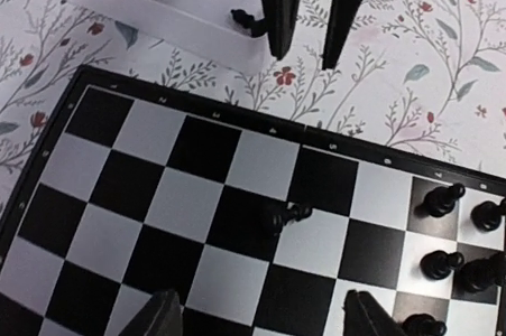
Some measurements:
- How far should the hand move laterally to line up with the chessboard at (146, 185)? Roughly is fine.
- 2 in left
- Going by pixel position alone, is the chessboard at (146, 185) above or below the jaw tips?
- above
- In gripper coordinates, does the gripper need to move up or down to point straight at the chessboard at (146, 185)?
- down
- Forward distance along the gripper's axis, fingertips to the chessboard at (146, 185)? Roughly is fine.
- roughly 3 in
